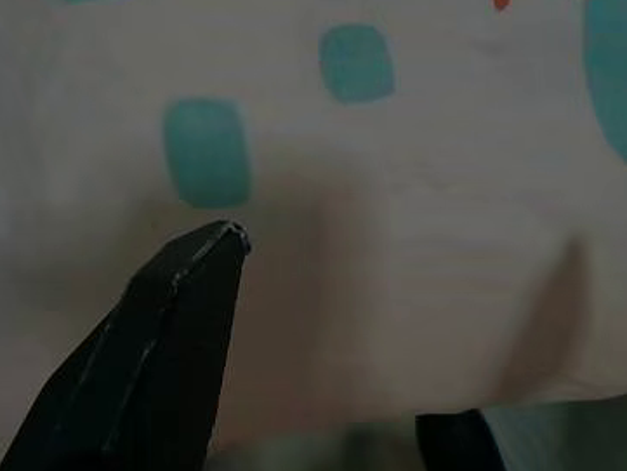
depth of point x=186, y=49 = 15.2 cm
nearer of point x=370, y=402 and point x=402, y=65 = point x=402, y=65
estimated depth of point x=495, y=165 = 14.9 cm
point x=40, y=435 depth value = 7.2 cm
point x=308, y=252 depth from viewpoint = 15.6 cm
distance between point x=600, y=365 and point x=308, y=252 = 7.7 cm
line length point x=186, y=49 to point x=402, y=65 = 4.6 cm
camera depth of point x=600, y=365 = 16.9 cm
